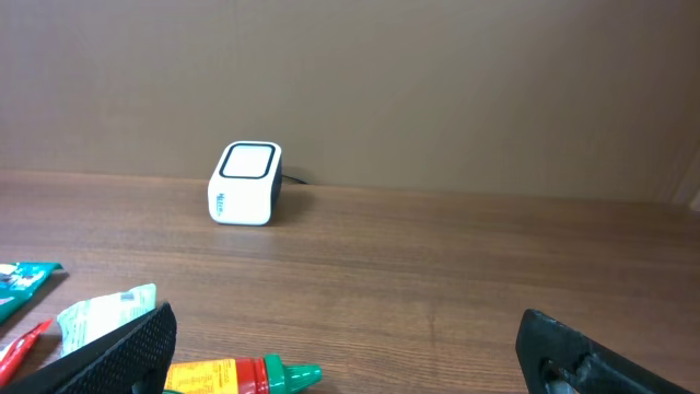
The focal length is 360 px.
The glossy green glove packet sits 44.0 centimetres from the gripper's fingertips.
